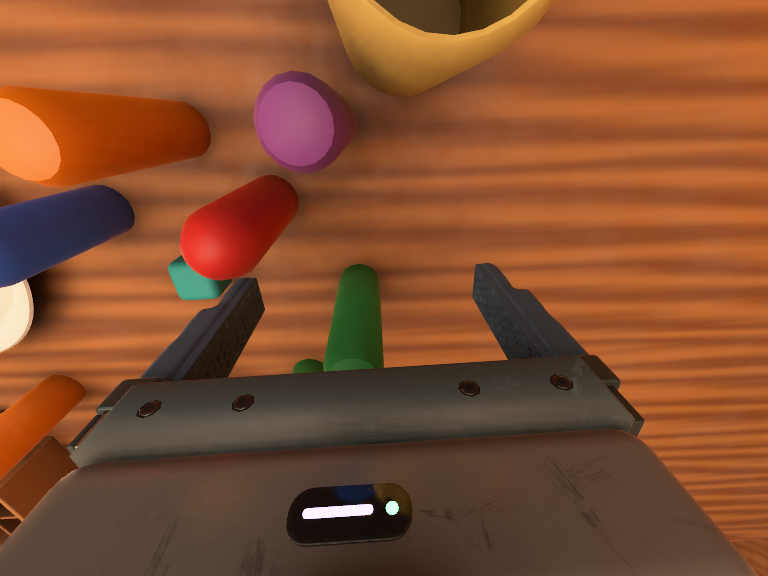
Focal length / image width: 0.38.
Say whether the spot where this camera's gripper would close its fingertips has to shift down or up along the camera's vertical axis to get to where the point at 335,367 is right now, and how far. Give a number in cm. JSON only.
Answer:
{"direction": "down", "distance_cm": 3.5}

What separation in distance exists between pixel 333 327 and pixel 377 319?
0.077 ft

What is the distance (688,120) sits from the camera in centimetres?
17.6

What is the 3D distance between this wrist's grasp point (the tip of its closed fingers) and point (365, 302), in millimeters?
10

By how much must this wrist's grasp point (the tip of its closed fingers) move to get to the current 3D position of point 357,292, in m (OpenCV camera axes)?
(-0.006, 0.003, 0.013)

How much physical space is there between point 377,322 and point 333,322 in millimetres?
23

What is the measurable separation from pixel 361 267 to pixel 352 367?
8.7cm

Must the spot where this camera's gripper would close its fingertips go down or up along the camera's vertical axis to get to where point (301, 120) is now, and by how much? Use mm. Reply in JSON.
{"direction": "up", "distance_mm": 47}

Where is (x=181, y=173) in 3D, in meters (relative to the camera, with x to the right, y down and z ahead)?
(-0.117, -0.066, 0.180)

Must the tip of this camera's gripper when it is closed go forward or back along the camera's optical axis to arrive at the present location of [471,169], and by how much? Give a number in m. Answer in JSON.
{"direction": "forward", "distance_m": 0.021}

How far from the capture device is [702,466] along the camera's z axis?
0.34 m

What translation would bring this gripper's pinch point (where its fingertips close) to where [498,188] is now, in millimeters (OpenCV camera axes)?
(78, -60, 27)

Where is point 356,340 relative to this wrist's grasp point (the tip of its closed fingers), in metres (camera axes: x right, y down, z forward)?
(-0.004, 0.024, -0.025)

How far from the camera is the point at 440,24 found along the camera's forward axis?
0.490 ft

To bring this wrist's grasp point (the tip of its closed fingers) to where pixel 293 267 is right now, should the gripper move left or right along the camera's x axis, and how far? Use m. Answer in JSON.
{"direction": "left", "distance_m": 0.053}

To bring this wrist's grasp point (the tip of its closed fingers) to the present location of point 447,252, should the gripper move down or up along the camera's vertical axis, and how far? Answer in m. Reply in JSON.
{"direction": "up", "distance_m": 0.023}

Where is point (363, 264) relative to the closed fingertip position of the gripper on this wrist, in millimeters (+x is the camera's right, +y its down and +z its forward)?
(-5, -16, 48)

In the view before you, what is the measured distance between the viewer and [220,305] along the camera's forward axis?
0.436ft

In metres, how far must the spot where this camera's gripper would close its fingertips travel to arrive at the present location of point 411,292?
0.07

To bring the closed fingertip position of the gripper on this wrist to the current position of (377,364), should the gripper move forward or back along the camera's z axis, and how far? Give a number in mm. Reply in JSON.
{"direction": "back", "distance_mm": 26}
